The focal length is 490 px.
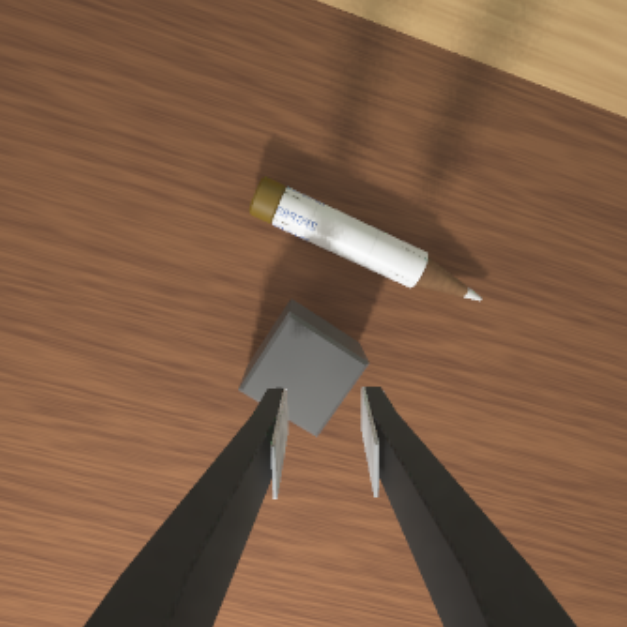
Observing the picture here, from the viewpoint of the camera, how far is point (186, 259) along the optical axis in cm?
20.1

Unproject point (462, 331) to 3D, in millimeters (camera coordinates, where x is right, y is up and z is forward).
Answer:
(64, -8, 209)

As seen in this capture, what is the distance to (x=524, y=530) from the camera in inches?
8.89

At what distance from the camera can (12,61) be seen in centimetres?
18.8

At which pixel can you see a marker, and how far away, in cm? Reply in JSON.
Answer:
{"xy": [351, 239], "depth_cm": 18.6}

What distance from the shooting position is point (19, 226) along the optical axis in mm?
197

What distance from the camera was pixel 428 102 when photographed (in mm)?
193

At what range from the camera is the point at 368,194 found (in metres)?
0.20

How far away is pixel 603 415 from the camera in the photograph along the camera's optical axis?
217 millimetres

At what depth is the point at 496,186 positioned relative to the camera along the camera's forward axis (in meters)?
0.20

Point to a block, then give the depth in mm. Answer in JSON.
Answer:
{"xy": [305, 367], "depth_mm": 174}
